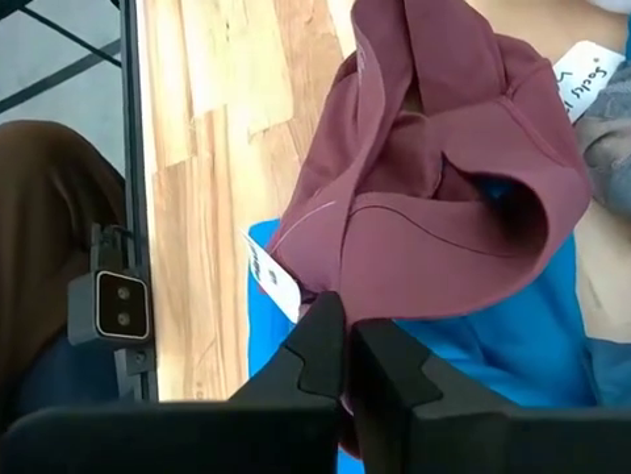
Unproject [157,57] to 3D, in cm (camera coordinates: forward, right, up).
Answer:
(39.0, -14.8, 16.7)

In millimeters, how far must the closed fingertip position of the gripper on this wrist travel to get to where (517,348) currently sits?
122

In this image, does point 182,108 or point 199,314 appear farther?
point 182,108

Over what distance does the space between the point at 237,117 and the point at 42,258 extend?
1.389ft

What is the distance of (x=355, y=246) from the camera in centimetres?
13.2

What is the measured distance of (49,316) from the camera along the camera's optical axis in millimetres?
599

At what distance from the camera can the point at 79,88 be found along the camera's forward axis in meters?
1.69

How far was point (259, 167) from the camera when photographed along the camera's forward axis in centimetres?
31.3

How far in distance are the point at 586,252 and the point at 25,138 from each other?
65.8 centimetres

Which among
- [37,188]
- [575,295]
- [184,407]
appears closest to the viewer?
[184,407]

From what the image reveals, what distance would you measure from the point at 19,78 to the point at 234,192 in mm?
2135

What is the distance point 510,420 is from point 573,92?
25.8 cm

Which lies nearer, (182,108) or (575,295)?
(575,295)

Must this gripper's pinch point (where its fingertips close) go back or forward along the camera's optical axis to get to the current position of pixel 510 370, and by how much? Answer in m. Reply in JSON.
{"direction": "forward", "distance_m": 0.084}

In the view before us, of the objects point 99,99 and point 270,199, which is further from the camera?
point 99,99

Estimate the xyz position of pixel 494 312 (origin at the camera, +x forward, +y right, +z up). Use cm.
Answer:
(20.0, 8.3, -3.5)

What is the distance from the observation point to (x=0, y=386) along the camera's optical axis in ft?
1.85

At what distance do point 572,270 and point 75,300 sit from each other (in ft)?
0.94

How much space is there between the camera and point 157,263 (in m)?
0.32

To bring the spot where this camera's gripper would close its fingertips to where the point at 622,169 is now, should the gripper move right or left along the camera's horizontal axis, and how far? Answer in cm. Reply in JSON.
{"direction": "right", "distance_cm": 13.5}

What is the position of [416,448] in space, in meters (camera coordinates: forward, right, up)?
(0.059, 0.014, -0.029)

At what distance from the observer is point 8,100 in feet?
6.08

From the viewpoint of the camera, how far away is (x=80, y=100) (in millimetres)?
1667

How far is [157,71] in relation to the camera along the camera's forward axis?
1.262 feet

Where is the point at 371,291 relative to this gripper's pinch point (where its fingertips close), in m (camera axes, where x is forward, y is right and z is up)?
(0.016, 0.009, 0.003)

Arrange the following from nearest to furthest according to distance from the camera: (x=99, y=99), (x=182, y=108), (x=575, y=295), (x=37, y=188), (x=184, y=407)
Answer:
(x=184, y=407), (x=575, y=295), (x=182, y=108), (x=37, y=188), (x=99, y=99)

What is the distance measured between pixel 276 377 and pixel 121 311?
0.816ft
